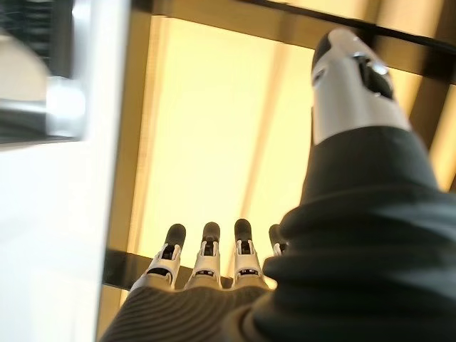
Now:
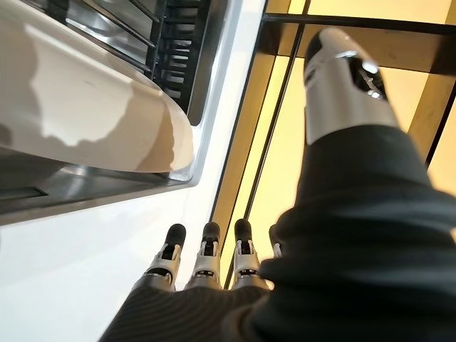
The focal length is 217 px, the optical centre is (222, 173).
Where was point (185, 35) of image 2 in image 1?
out of view
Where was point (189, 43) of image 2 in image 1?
out of view
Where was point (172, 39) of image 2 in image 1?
out of view
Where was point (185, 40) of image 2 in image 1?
out of view
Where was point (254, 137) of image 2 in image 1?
[144, 95]
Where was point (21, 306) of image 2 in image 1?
out of view
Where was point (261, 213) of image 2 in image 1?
[159, 165]
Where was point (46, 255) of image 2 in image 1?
out of view
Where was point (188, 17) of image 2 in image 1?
out of view
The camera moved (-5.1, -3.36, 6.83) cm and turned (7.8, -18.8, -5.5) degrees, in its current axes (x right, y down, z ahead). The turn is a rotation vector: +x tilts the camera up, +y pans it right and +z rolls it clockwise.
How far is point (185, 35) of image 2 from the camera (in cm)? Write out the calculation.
Match in image 1: out of view, so can't triangulate
Depth by eye ≈ 26.7 cm
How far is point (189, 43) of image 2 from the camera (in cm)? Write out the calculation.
Match in image 1: out of view, so can't triangulate
Depth by eye ≈ 26.7 cm
